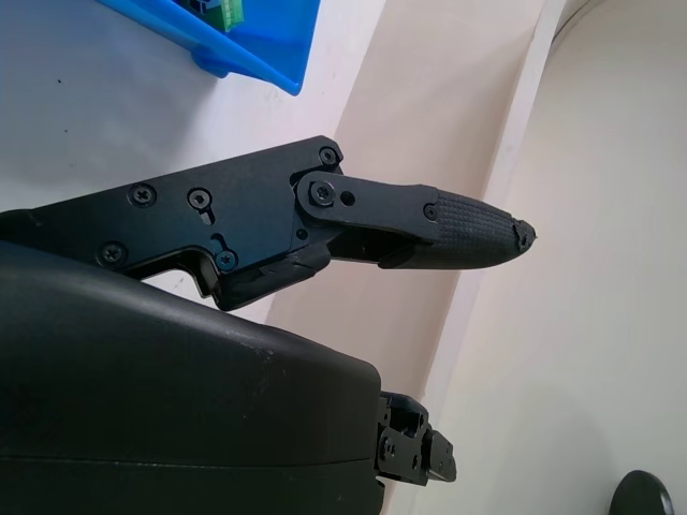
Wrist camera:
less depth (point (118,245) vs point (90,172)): Point (118,245).
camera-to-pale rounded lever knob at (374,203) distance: Pale rounded lever knob not visible.
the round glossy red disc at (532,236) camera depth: Not found.
